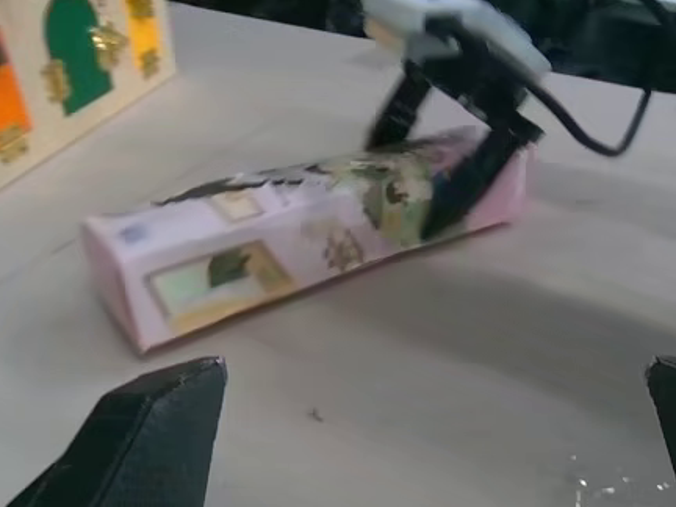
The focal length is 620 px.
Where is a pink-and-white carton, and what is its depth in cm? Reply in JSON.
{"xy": [182, 263], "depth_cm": 26.0}
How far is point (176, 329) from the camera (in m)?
0.272
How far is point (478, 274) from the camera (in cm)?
33.7
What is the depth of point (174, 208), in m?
0.270
